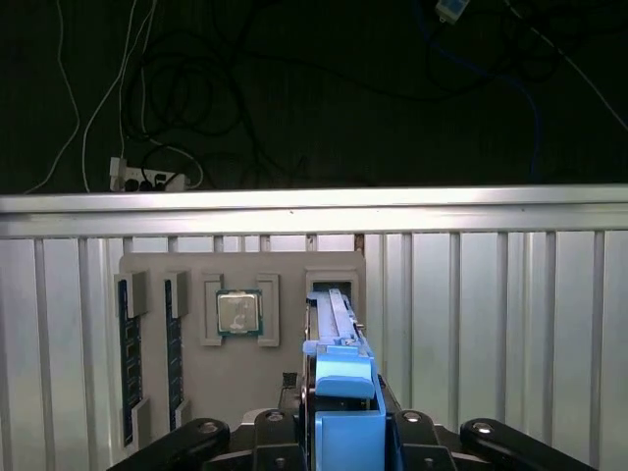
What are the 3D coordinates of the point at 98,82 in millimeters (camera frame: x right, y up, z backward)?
(-646, 473, -1151)

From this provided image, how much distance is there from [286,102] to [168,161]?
1.279 feet

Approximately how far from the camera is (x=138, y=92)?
1146mm

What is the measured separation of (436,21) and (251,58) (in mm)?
546

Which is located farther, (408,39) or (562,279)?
(408,39)

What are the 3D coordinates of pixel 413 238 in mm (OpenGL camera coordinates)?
(83, 1, -324)

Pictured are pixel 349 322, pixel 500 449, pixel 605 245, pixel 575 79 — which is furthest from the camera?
pixel 575 79

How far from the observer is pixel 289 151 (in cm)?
113.8

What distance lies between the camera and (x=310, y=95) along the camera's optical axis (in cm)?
112.9

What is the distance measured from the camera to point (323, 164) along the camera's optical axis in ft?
3.733

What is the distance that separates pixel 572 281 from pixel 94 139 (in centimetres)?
125.8

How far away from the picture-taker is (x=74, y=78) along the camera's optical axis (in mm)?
1155

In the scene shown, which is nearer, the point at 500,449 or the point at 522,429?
the point at 500,449

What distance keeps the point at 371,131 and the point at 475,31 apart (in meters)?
0.417

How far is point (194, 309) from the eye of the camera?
1.052ft

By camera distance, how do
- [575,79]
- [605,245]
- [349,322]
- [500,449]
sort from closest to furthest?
[500,449], [349,322], [605,245], [575,79]

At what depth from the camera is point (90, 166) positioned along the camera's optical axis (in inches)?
45.69

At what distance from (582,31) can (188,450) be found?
1446 mm

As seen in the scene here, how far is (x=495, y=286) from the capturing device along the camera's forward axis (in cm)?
32.4

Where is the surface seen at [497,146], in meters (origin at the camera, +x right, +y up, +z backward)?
(0.541, 0.276, -1.134)

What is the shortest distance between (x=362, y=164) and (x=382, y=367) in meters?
0.875

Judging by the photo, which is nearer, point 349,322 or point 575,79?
point 349,322

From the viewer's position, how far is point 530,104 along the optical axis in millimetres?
1125
